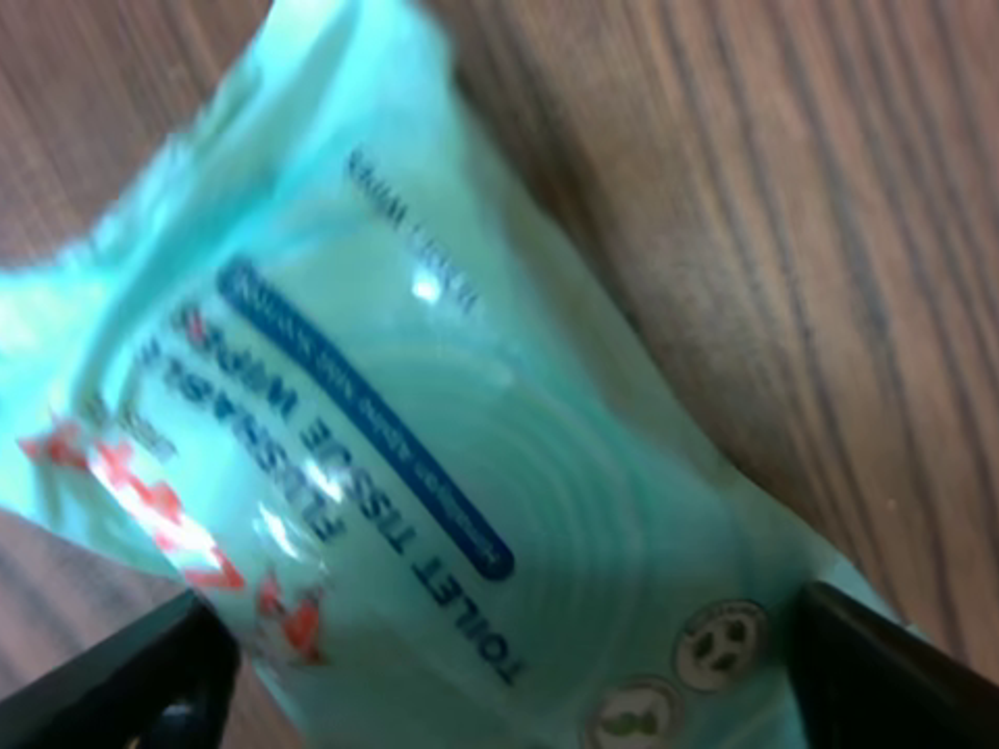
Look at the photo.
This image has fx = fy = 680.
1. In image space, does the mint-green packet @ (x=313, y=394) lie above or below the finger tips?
above
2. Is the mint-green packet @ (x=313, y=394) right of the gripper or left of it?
left
